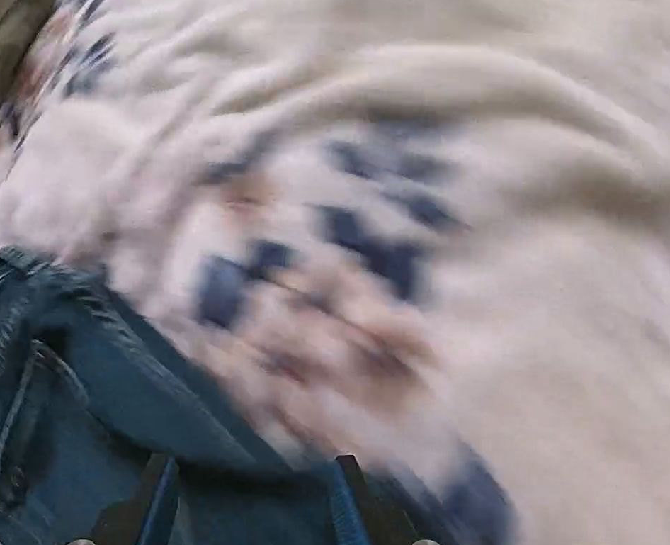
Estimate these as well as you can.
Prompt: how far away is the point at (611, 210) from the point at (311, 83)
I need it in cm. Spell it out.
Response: twelve centimetres

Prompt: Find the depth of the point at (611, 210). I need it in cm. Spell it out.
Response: thirteen centimetres

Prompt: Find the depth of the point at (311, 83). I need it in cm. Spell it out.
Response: sixteen centimetres

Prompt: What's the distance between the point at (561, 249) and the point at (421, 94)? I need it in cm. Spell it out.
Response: seven centimetres

